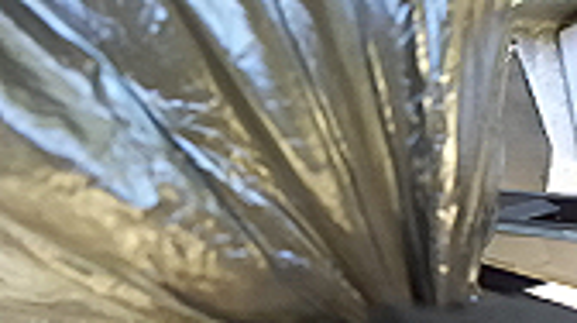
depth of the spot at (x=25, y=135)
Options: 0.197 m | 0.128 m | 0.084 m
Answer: 0.084 m
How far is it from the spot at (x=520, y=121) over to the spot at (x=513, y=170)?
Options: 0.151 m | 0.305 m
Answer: 0.151 m
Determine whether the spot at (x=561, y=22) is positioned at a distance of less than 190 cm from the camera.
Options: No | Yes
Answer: Yes
